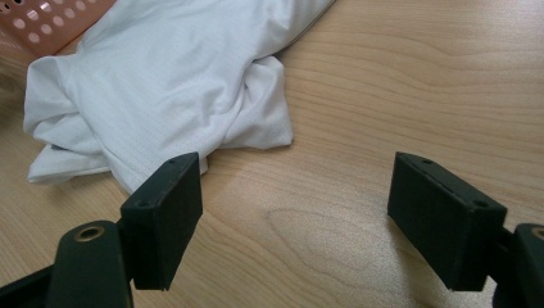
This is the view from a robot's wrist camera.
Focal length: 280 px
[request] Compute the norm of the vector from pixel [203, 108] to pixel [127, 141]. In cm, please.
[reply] 4 cm
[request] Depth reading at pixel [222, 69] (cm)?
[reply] 15 cm
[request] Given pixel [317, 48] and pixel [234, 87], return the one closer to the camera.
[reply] pixel [234, 87]
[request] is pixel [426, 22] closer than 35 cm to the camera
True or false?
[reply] true
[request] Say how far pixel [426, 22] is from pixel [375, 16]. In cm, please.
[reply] 3 cm
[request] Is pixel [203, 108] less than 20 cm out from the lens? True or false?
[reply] true
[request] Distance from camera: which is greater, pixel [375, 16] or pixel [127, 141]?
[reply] pixel [375, 16]
